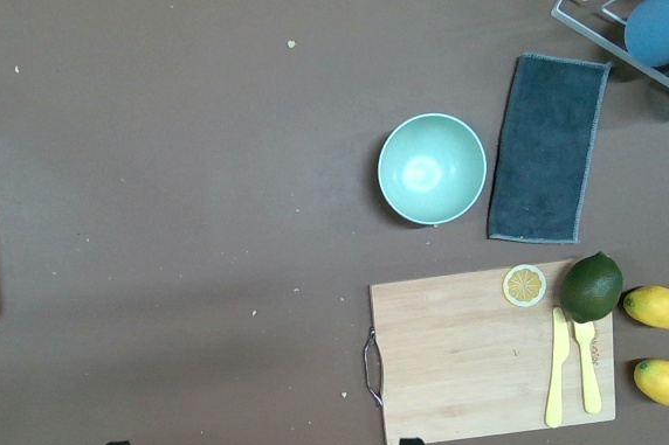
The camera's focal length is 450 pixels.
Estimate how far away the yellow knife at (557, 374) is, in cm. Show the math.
True size: about 16.5 cm
Edge pixels: (554, 427), (562, 311)
Apparent size = sqrt((562 - 554)^2 + (427 - 311)^2) = 116 px
Depth = focal length * true size / apparent size = 450 * 16.5 / 116 = 64.0 cm
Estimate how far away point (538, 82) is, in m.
0.578
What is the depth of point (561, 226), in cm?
60.2
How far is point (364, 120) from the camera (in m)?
0.590
